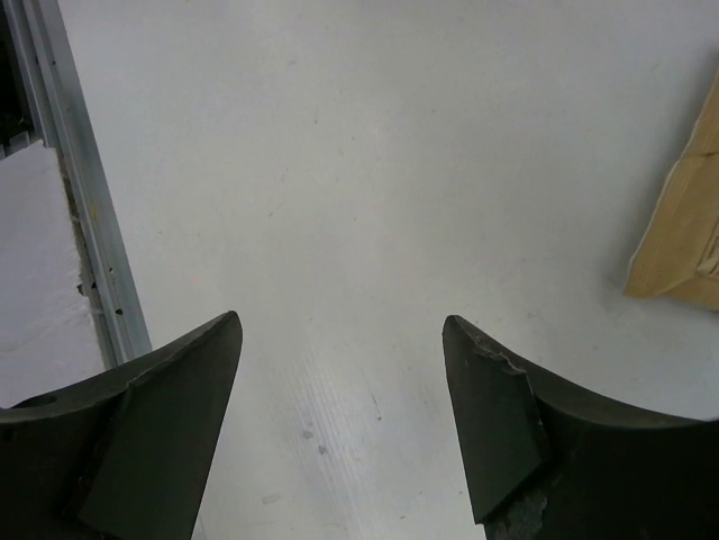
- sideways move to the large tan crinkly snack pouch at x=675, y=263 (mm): right by 188
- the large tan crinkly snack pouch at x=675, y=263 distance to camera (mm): 251
